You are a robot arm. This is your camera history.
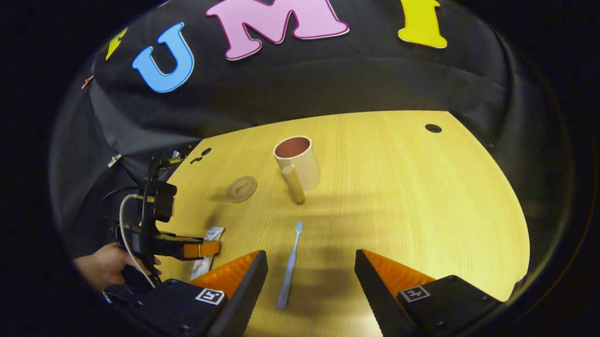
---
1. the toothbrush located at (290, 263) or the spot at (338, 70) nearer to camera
the toothbrush located at (290, 263)
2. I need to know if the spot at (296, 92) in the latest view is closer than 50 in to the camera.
yes
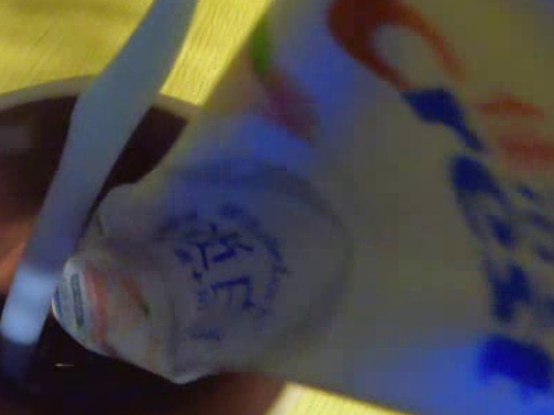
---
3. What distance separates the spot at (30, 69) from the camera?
approx. 7 in
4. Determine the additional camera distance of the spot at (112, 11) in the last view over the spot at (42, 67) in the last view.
approx. 1 in
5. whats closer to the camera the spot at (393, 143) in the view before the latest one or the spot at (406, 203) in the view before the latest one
the spot at (406, 203) in the view before the latest one
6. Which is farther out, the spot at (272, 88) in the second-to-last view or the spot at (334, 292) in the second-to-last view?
the spot at (272, 88) in the second-to-last view
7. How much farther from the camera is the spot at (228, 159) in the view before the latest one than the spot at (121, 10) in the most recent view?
14 in
